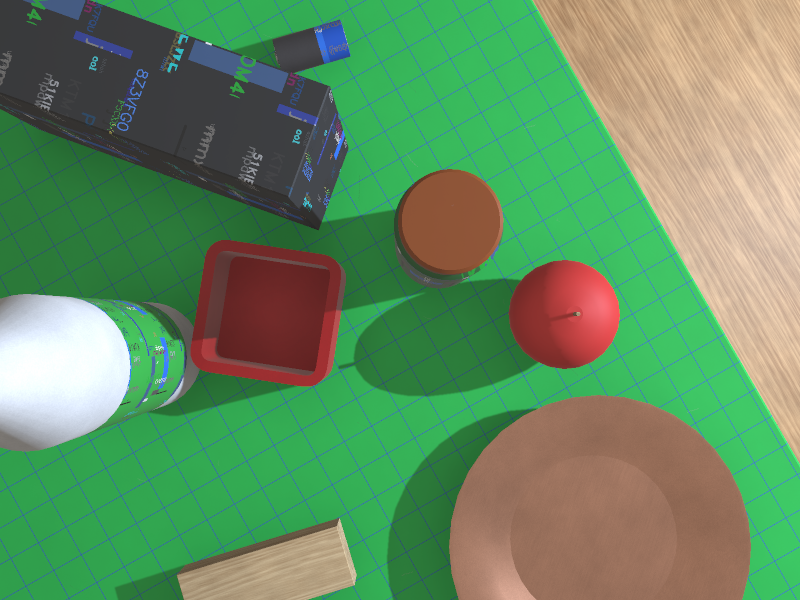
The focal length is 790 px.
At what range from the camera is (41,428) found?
360 millimetres

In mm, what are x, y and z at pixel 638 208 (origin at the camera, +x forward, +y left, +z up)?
(569, -172, 66)

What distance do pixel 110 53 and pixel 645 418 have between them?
1.340 ft

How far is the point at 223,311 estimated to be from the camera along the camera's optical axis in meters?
0.564

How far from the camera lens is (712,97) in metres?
1.429

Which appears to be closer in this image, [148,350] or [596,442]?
[148,350]

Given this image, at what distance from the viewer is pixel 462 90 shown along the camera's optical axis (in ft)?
1.873

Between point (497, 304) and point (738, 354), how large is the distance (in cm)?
101.2

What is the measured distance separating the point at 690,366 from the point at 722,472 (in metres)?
0.076

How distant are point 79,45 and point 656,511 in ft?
1.559

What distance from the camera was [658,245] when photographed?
0.568 meters

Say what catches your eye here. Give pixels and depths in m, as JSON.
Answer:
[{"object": "jar", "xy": [447, 228], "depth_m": 0.426}, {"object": "battery", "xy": [311, 47], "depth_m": 0.546}]

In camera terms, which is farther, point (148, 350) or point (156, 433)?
point (156, 433)

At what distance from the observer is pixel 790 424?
1414 mm

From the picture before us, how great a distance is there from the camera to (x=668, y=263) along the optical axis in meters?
0.568

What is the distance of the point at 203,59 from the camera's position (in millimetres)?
418

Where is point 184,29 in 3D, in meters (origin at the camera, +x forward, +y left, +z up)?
(0.572, 0.157, 0.197)
